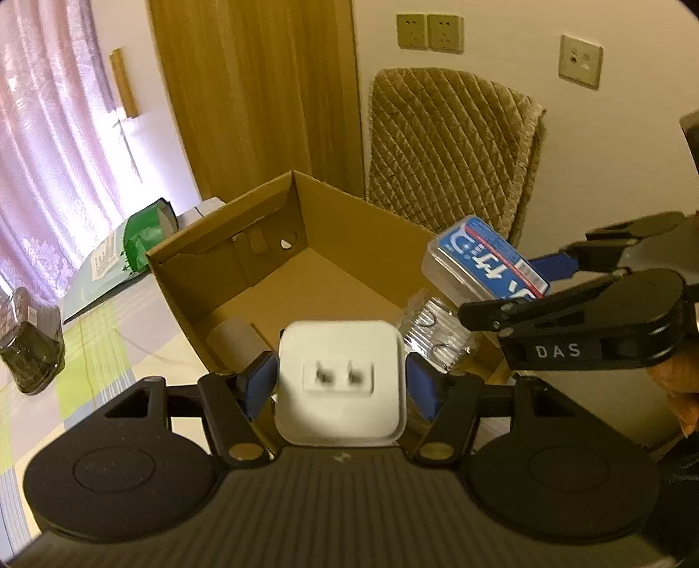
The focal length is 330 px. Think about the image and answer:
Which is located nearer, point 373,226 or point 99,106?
point 373,226

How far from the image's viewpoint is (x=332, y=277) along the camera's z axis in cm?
43.3

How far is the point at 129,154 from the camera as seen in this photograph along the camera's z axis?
3.454 ft

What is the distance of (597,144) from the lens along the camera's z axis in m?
0.44

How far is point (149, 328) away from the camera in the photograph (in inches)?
15.61

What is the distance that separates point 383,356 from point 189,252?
28.6cm

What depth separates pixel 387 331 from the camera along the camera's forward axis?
0.14 metres

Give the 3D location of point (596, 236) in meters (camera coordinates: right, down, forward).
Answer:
(0.167, -0.028, 0.165)

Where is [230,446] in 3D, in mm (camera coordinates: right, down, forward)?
(-24, 36, 61)

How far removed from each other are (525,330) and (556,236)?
0.65m

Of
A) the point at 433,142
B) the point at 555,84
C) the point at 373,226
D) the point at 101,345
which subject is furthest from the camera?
the point at 433,142

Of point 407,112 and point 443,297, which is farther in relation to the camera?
point 407,112

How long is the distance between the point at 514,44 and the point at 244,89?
0.55 m

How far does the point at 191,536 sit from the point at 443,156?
73.6cm

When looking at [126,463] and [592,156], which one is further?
[592,156]

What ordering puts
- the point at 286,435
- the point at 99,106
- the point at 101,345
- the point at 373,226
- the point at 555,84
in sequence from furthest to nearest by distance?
the point at 99,106 → the point at 555,84 → the point at 101,345 → the point at 373,226 → the point at 286,435

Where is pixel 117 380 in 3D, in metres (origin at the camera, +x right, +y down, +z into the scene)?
(-0.293, 0.131, 0.337)

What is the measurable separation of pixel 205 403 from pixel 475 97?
26.32 inches

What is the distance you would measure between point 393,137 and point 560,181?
39.8 centimetres

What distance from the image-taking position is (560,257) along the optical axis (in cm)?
17.8

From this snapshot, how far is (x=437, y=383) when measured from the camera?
10.5cm

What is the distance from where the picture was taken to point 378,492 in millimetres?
50

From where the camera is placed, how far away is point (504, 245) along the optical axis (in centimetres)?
20.3
